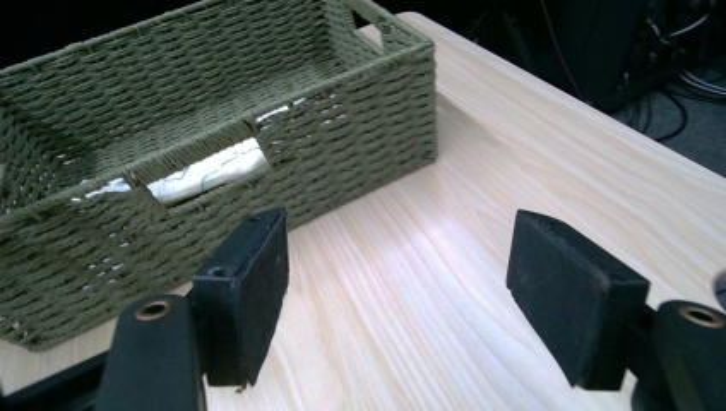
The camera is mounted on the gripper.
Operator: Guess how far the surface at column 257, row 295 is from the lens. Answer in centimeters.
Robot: 7.7 centimeters
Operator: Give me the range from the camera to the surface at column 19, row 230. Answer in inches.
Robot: 9.0 inches
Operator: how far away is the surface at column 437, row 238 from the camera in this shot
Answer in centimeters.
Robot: 30.9 centimeters
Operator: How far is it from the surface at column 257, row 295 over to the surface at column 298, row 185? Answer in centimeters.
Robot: 23.7 centimeters
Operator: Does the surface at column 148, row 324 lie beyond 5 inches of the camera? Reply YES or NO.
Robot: NO
